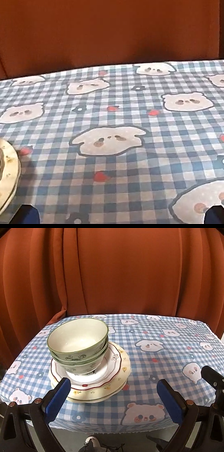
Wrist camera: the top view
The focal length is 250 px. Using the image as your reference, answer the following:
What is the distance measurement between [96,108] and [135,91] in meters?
0.11

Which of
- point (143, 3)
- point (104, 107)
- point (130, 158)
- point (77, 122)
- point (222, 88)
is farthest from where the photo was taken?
point (143, 3)

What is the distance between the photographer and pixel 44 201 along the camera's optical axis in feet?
0.96

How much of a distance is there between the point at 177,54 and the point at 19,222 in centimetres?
63.8

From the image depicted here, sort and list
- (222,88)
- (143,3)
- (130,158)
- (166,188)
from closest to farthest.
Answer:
1. (166,188)
2. (130,158)
3. (222,88)
4. (143,3)

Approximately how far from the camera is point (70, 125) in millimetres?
442

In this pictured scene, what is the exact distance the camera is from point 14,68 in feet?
2.22

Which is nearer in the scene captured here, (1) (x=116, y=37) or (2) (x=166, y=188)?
(2) (x=166, y=188)

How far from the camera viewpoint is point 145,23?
2.025 ft

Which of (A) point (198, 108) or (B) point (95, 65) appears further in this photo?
(B) point (95, 65)

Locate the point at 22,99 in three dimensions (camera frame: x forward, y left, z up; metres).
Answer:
(0.563, 0.207, 0.033)

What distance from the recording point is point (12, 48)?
64.5 cm

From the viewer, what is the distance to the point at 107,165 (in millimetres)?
344

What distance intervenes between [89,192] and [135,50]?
0.45 m

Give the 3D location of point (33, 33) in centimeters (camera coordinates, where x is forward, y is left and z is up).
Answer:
(62.4, 20.6, 21.1)

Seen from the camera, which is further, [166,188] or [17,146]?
[17,146]

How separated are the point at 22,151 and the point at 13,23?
1.267ft

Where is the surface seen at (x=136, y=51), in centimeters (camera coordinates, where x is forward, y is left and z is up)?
(66.0, -6.3, 16.3)

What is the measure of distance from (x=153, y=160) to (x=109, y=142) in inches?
3.23

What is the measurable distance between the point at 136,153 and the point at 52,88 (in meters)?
0.32

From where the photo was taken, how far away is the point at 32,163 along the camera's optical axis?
360 mm

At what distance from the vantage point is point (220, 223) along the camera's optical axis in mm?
91

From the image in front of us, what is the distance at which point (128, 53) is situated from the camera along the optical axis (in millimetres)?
663
